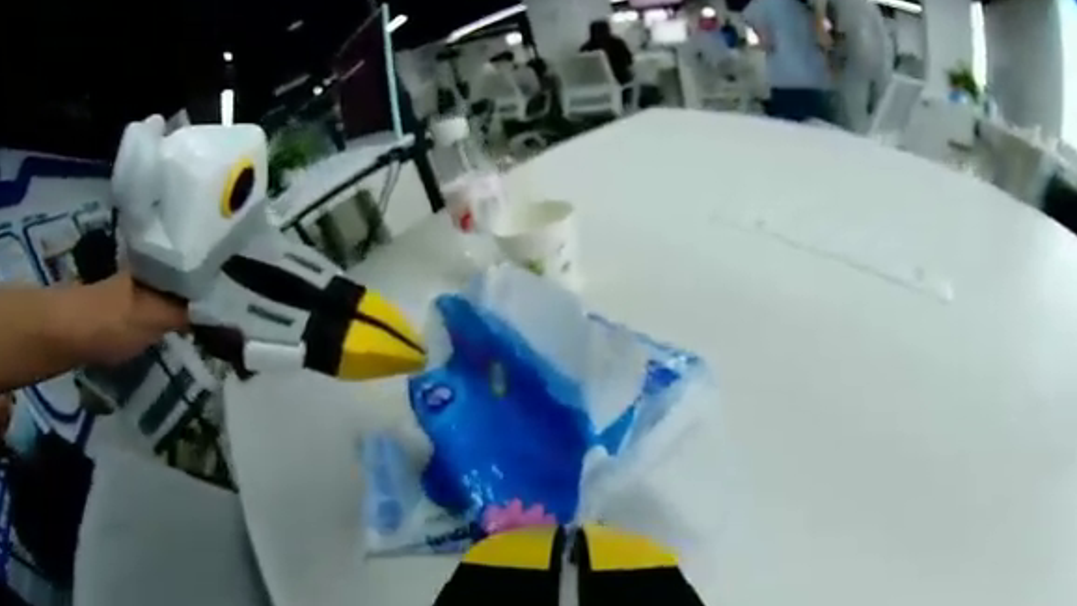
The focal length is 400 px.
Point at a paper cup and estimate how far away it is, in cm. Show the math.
Position in the image: (537, 250)
Edges: (498, 245), (576, 245)
Span in pixels = 576 - 498 = 78 px
True span ~ 6.8 cm
Distance from the camera = focal length * true span / span in pixels = 400 * 6.8 / 78 = 34.9 cm
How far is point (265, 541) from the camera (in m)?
0.237
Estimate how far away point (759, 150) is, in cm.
57.7
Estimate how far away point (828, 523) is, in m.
0.172
